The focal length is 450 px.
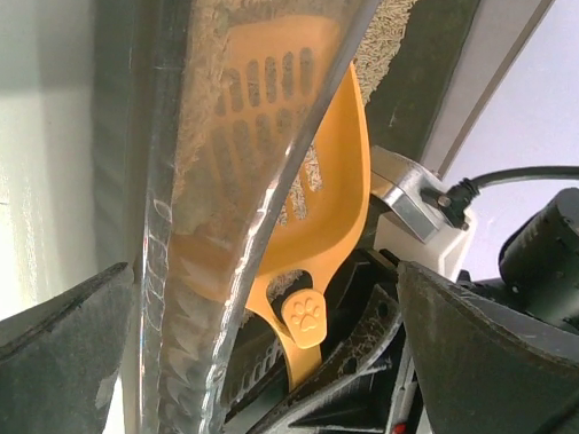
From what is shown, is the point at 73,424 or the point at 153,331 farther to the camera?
the point at 153,331

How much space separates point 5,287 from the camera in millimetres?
174

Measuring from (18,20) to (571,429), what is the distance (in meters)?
0.170

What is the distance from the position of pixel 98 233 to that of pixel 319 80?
13.5 cm

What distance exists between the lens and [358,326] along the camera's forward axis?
0.226 meters

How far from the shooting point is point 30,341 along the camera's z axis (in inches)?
3.26

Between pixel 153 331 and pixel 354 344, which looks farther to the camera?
pixel 354 344

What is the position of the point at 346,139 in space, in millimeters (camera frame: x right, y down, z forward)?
(26, -35, 203)

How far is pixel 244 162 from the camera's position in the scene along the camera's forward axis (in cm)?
12.8

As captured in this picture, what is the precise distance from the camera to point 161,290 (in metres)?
0.154

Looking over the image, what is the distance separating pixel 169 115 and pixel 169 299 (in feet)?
0.221

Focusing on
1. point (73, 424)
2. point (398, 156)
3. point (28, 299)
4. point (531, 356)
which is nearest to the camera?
point (531, 356)

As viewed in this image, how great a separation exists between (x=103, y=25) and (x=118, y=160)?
5.4 centimetres

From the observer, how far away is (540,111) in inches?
21.85

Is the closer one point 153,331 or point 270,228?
point 270,228

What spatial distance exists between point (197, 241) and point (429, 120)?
0.246 meters

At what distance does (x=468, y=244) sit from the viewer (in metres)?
0.216

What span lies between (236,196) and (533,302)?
19.1 cm

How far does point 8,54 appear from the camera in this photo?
5.35 inches

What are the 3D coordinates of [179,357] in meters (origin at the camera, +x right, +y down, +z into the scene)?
(-0.043, 0.055, 0.173)

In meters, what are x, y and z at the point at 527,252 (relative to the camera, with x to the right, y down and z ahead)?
(0.129, 0.019, 0.245)

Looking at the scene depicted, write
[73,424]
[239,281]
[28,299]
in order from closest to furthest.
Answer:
[73,424] < [239,281] < [28,299]

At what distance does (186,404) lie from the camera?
0.187 meters
